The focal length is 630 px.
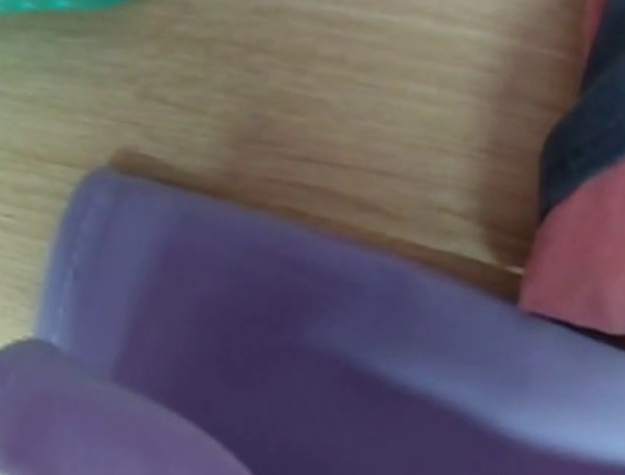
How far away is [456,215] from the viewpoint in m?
0.14

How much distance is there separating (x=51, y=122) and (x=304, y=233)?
0.238 ft

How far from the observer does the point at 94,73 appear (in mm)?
149

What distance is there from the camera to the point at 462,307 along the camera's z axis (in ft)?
0.45

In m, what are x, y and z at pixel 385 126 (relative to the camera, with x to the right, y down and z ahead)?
(0.017, -0.026, 0.143)

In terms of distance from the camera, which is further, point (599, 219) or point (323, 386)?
point (323, 386)

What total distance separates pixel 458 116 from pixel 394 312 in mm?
48

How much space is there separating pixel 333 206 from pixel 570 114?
2.25 inches

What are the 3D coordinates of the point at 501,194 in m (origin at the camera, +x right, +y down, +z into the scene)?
(0.044, -0.010, 0.140)

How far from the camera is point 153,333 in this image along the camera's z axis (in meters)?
0.14

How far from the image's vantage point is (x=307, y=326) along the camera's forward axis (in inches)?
5.54

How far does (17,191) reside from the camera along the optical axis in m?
0.15

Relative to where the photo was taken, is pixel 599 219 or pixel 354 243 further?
pixel 354 243

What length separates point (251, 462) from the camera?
141mm

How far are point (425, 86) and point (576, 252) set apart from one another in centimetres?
5.4

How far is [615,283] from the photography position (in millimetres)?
112

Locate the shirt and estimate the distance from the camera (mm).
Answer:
[440,420], 137 mm
